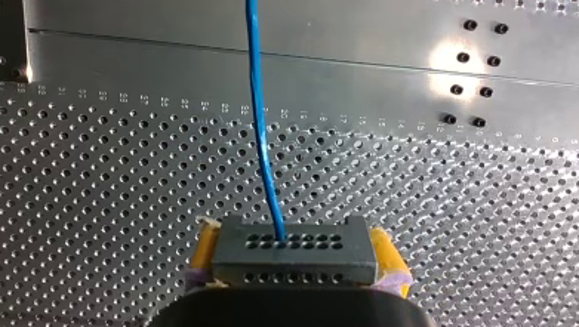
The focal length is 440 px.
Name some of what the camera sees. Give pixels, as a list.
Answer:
- connector [292, 252]
- blue cable [259, 110]

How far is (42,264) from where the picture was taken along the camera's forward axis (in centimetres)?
49.7

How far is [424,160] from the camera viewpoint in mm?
467

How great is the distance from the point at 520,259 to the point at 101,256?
0.47 metres

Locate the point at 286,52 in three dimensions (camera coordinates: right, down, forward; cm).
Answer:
(-0.3, -10.7, 43.3)

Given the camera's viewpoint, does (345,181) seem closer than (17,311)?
Yes

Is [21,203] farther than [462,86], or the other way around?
[21,203]

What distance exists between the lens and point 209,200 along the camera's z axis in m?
0.48

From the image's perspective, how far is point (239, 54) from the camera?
43.4cm

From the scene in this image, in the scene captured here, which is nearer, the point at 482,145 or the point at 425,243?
the point at 482,145

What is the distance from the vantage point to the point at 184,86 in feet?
1.45

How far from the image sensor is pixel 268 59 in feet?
1.43

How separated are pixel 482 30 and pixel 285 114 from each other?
0.20m

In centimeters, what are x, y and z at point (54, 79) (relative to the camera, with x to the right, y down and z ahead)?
(-22.9, -8.2, 43.8)

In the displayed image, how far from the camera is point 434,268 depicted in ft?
1.65

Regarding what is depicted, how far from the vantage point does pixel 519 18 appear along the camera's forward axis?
0.42 m

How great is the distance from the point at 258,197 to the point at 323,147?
8.8 cm

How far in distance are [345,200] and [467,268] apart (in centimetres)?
16.2
